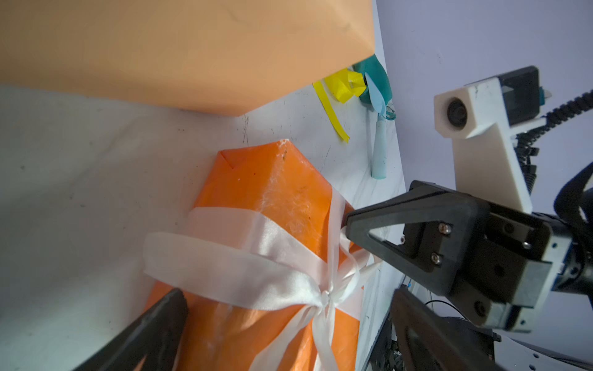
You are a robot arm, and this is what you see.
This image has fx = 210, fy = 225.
Prompt: To list the white ribbon at x=241, y=267 ahead of the yellow ribbon at x=338, y=81 when naming things across the image from one edge to the other, which edge, right or left, do you begin at?
Response: left

Prompt: Which side of the white ribbon at x=241, y=267, left or right in the camera view, faces away from the yellow ribbon at x=338, y=81?
Response: left

Prompt: If the photo were read like a map with north at the top, which of the yellow ribbon at x=338, y=81 or the white ribbon at x=241, y=267 would be further south?
Response: the white ribbon

Prompt: With two side-by-side cameras at this spot, which would have the smaller pixel offset between views: the white ribbon at x=241, y=267 or the yellow ribbon at x=338, y=81?
Response: the yellow ribbon

Prompt: Dragging both straight at the camera, does the white ribbon at x=241, y=267 reach it after the yellow ribbon at x=338, y=81?
Response: no

